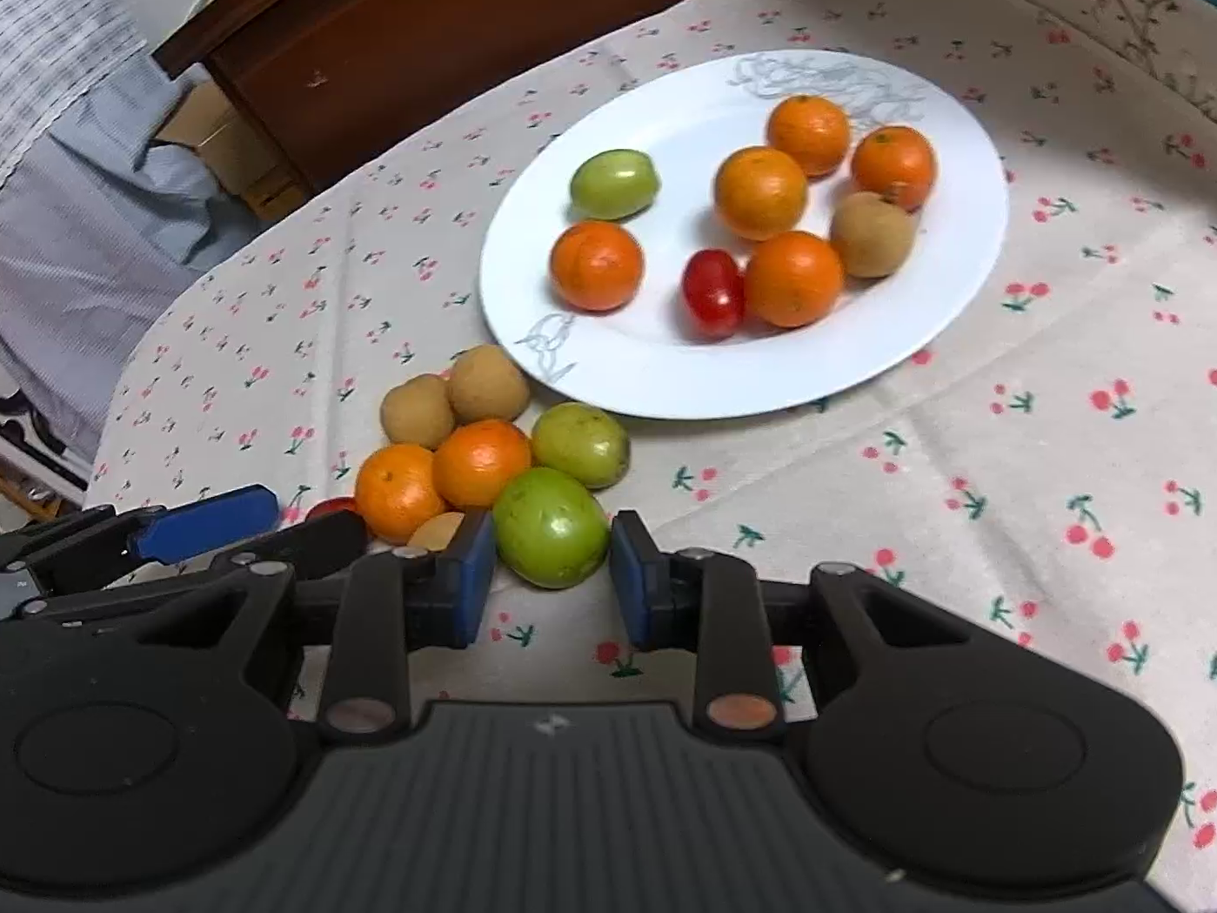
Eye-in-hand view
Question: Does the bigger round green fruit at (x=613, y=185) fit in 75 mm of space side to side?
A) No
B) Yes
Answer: B

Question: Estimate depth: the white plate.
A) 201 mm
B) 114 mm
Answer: A

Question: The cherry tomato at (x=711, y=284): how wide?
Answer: 19 mm

